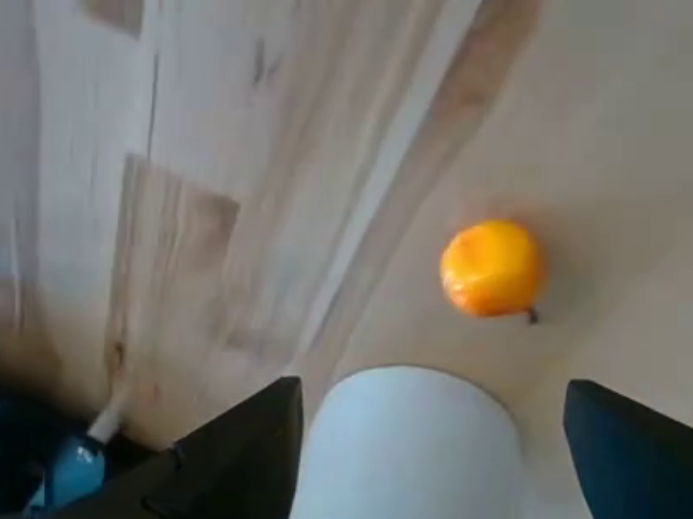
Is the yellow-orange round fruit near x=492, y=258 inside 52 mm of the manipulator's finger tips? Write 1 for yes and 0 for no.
0

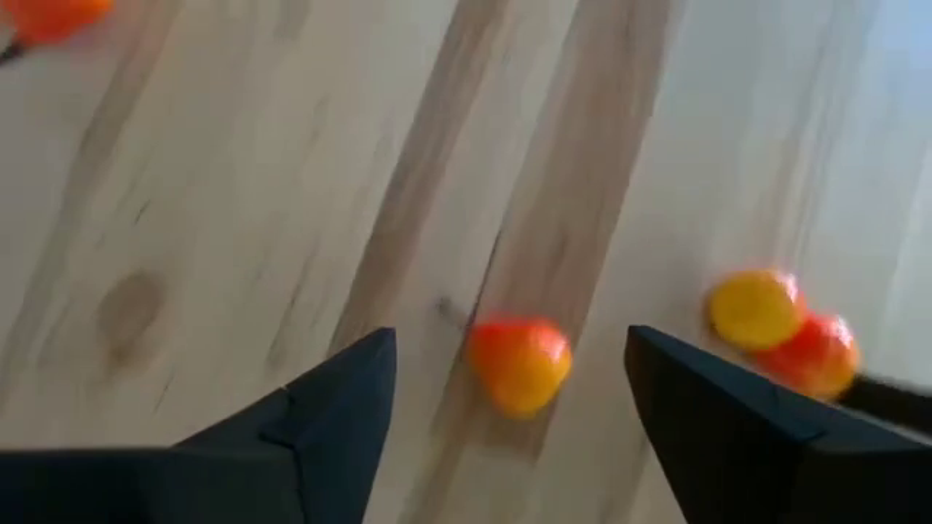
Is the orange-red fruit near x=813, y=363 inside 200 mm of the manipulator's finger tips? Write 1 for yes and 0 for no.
1

